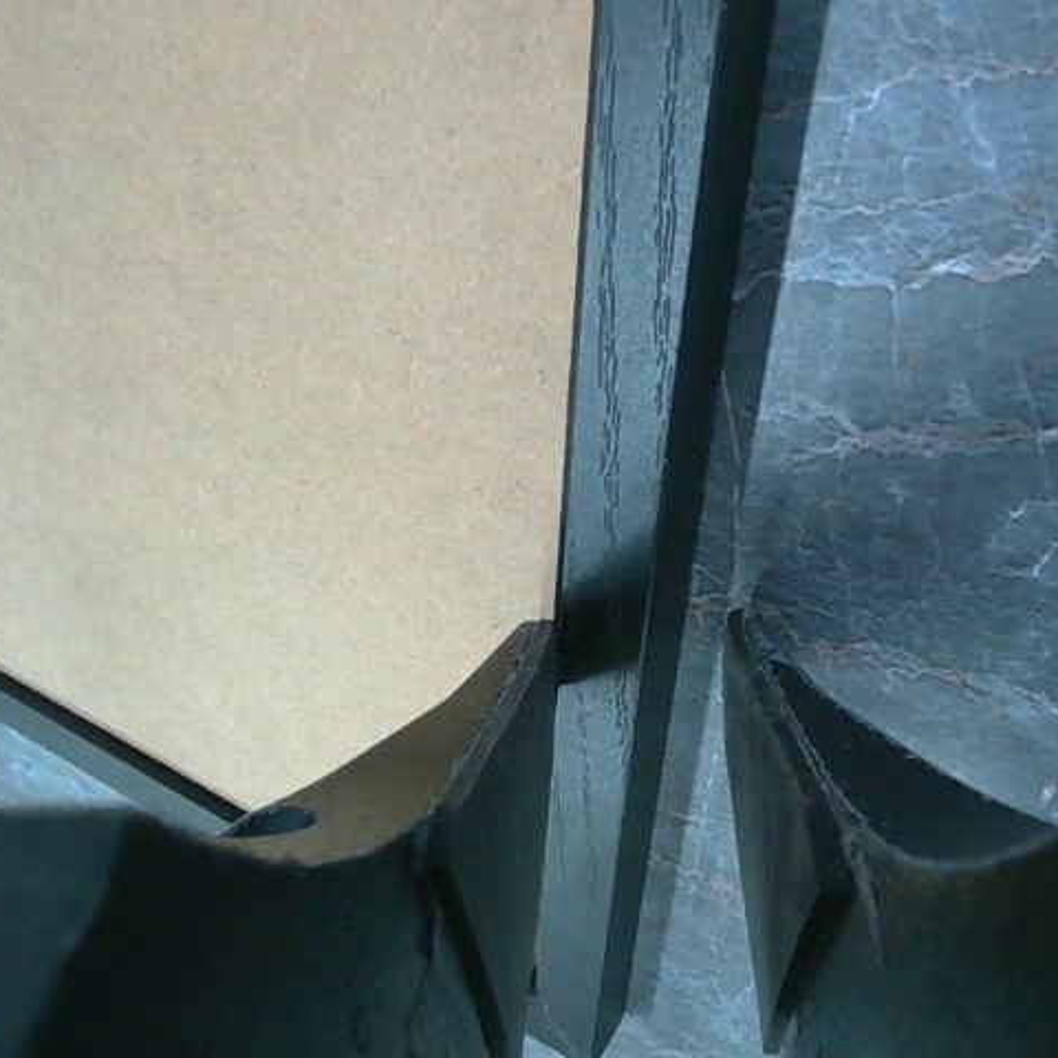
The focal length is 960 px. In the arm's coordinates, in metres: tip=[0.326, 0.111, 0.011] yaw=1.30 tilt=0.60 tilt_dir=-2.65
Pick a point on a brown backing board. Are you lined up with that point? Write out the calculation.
Brown backing board: pixel (146, 243)
Where the gripper would land if it went straight down: (642, 639)
Offset right in the picture ≈ -0.094 m
Offset up in the picture ≈ 0.054 m
Picture right, in the arm's axes = (cos(yaw), sin(yaw)) = (cos(1.30), sin(1.30)) = (0.267, 0.964)
Picture up, in the arm's axes = (-sin(yaw), cos(yaw)) = (-0.964, 0.267)
Move = offset right × picture right + offset up × picture up = -0.094 × (0.267, 0.964) + 0.054 × (-0.964, 0.267) = (-0.077, -0.076) m
New position = tip + move = (0.326, 0.111) + (-0.077, -0.076) = (0.249, 0.035) m
Length of the move = √((-0.077)² + (-0.076)²) = 0.108 m
Lined up (within 0.02 m)? 0.108 ≥ 0.02, so no
